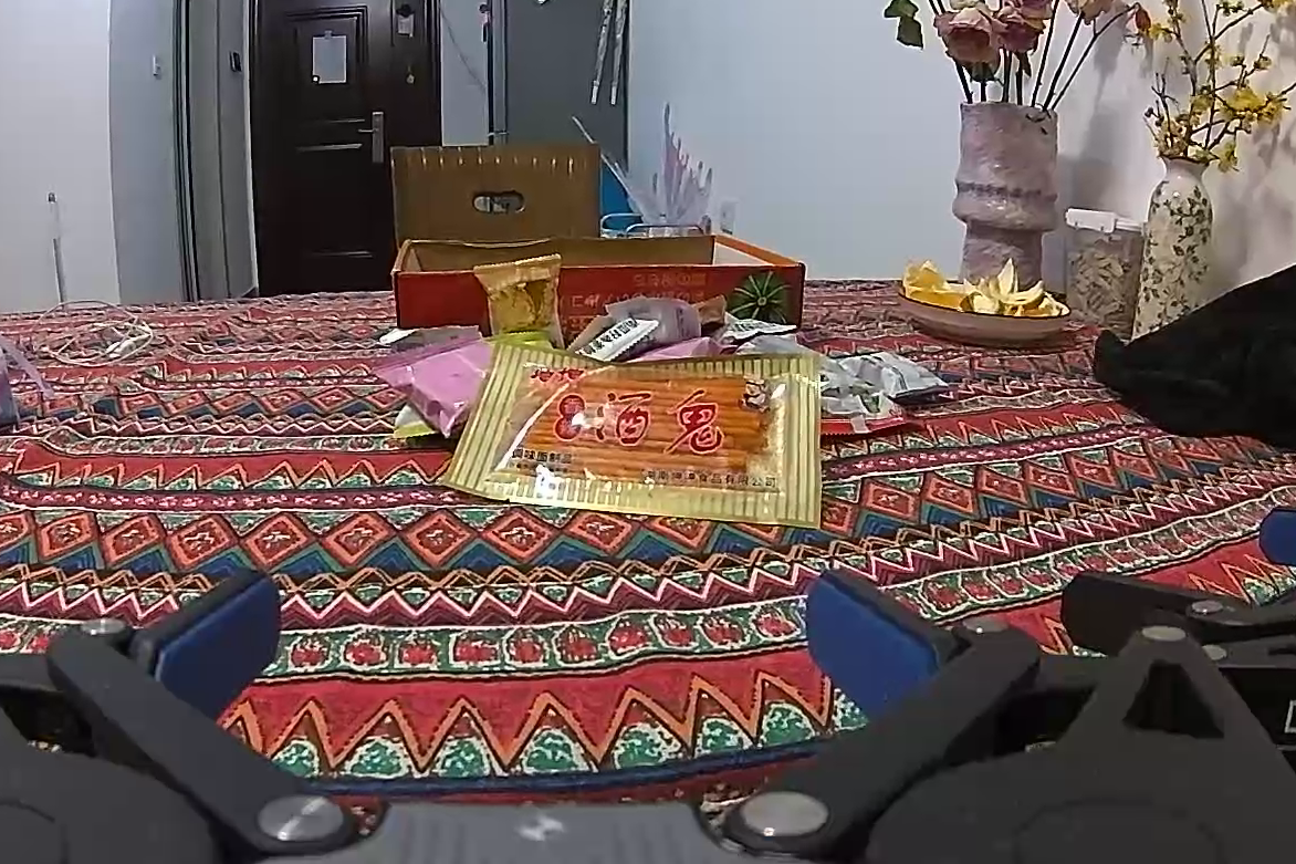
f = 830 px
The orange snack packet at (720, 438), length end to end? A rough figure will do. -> 171 mm, roughly.
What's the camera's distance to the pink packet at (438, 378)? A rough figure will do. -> Roughly 446 mm from the viewpoint.
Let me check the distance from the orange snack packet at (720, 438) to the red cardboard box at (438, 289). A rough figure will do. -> About 296 mm.
